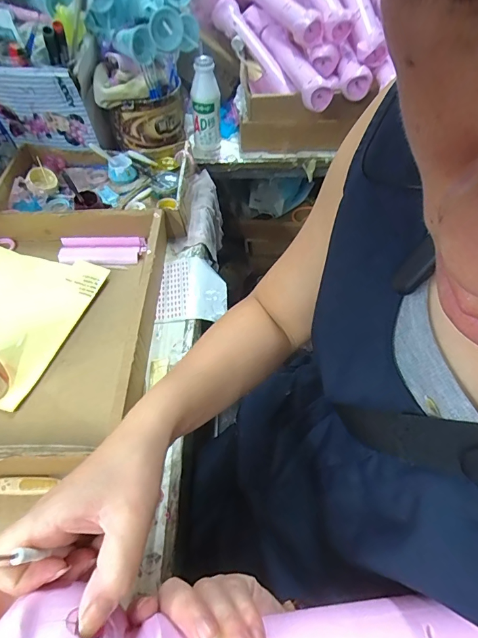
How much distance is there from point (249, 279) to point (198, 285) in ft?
1.664

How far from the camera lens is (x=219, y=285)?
0.537 m

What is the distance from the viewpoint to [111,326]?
47.7cm

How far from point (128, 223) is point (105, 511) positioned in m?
0.427

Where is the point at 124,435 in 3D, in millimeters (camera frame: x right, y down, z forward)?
(-77, 78, 256)

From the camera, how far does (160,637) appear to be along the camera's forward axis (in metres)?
0.209

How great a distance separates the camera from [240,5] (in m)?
0.777

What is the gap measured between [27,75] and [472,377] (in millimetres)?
664

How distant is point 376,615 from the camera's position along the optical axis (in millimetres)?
246

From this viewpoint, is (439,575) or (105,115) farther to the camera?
(105,115)

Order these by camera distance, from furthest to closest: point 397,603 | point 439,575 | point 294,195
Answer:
point 294,195
point 397,603
point 439,575

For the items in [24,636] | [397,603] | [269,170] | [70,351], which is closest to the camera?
[24,636]

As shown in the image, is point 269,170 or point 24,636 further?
point 269,170

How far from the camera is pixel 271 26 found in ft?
2.432

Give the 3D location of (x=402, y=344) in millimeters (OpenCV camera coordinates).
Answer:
(107, 17, 250)

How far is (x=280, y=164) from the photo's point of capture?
721 mm

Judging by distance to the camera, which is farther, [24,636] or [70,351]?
[70,351]

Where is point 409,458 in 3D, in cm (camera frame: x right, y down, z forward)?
(10.8, 8.8, 24.2)

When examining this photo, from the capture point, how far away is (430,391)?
9.35 inches

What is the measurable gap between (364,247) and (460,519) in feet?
0.553

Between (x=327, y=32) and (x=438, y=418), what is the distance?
26.67 inches

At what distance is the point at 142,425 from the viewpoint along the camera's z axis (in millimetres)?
262

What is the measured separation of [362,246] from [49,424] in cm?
34.9
